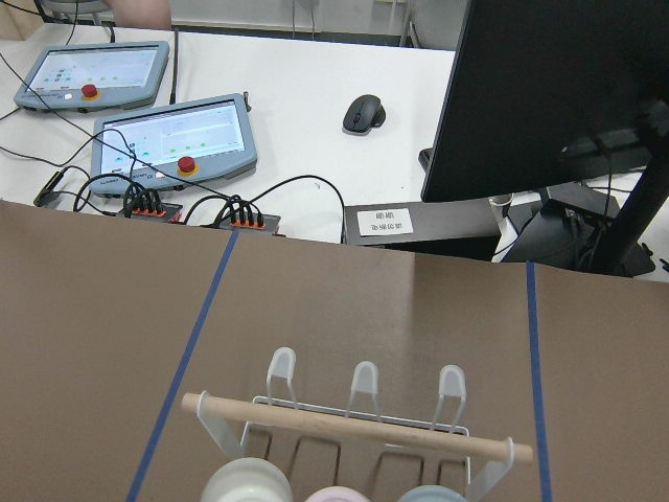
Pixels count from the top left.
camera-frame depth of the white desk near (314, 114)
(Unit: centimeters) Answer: 100.6 cm
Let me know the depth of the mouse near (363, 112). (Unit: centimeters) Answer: 95.8 cm
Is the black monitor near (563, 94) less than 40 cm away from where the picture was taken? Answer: no
